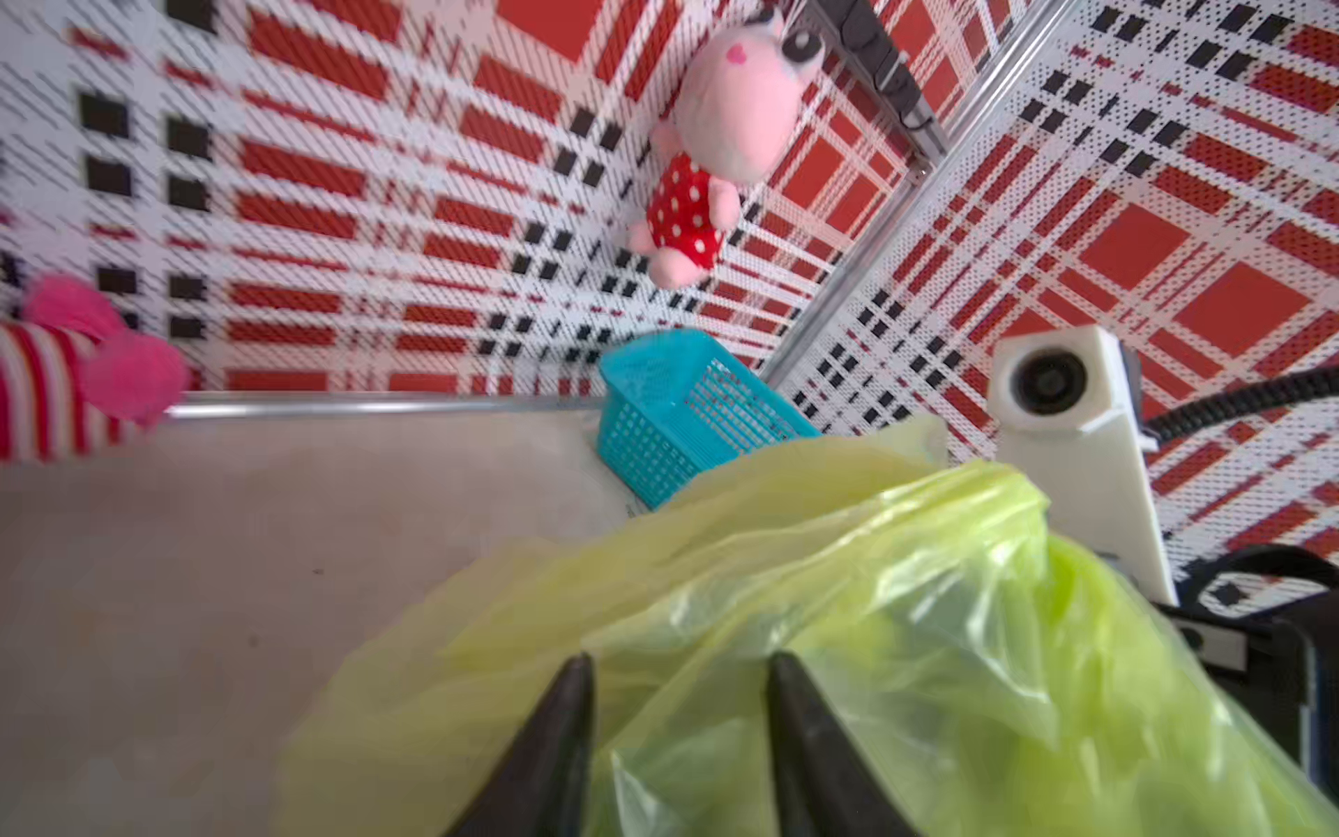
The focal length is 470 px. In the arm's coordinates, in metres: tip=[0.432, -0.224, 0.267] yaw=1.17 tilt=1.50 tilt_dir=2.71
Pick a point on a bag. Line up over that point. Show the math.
Bag: at (1029, 710)
Going straight down, the gripper lands at: (677, 680)
Offset right in the image ≈ 0.063 m
Offset up in the image ≈ -0.005 m
Image right, in the arm's axes = (cos(yaw), sin(yaw)) = (cos(1.17), sin(1.17)) = (0.390, 0.921)
Image up, in the arm's axes = (-sin(yaw), cos(yaw)) = (-0.921, 0.390)
Move = offset right × image right + offset up × image up = 0.063 × (0.390, 0.921) + (-0.005) × (-0.921, 0.390) = (0.029, 0.056) m
New position = tip + move = (0.432, -0.224) + (0.029, 0.056) = (0.461, -0.168) m
Length of the move = √(0.029² + 0.056²) = 0.063 m
Lined up to begin with (within 0.02 m)? 0.063 ≥ 0.02, so no
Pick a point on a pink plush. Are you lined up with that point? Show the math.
Pink plush: at (727, 129)
Going straight down, the gripper lands at: (677, 680)
Offset right in the image ≈ -0.008 m (measured in the arm's xy plane; from this camera angle, the point appears right of the landing spot)
Offset up in the image ≈ 0.341 m
Image right, in the arm's axes = (cos(yaw), sin(yaw)) = (cos(1.17), sin(1.17)) = (0.390, 0.921)
Image up, in the arm's axes = (-sin(yaw), cos(yaw)) = (-0.921, 0.390)
Move = offset right × image right + offset up × image up = -0.008 × (0.390, 0.921) + 0.341 × (-0.921, 0.390) = (-0.317, 0.126) m
New position = tip + move = (0.432, -0.224) + (-0.317, 0.126) = (0.115, -0.098) m
Length of the move = √((-0.317)² + 0.126²) = 0.341 m
Lined up (within 0.02 m)? 0.341 ≥ 0.02, so no
